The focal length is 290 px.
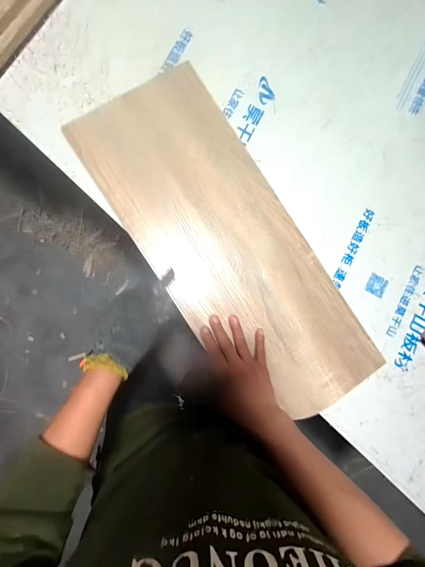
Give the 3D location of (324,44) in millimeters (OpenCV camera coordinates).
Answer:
(198, -420, 507)

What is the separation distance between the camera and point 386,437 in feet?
1.58

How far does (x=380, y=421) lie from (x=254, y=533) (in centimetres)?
36.3

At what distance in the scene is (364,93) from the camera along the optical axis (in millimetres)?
506

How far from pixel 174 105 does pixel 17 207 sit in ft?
3.54

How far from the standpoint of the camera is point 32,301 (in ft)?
3.97

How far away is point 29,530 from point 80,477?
5.4 cm

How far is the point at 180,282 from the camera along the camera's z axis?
0.45 m

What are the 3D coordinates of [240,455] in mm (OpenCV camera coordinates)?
(35, 209, 349)

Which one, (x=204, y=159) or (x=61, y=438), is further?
(x=204, y=159)

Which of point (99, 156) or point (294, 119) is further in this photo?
point (294, 119)

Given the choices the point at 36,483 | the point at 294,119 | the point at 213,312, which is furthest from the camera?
the point at 294,119

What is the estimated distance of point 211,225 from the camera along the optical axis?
1.509ft

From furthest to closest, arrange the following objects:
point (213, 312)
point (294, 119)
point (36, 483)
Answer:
1. point (294, 119)
2. point (213, 312)
3. point (36, 483)

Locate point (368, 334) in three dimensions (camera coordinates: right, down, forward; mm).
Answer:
(268, 88, 494)

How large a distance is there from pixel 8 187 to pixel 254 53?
46.46 inches

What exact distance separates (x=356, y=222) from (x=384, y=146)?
0.484ft

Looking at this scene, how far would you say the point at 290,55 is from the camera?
1.648 feet

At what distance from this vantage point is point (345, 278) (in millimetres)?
491

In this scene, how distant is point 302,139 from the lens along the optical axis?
0.50 meters

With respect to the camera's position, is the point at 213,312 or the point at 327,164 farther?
the point at 327,164

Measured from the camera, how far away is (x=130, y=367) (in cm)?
37.8

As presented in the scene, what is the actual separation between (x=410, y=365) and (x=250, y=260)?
333mm
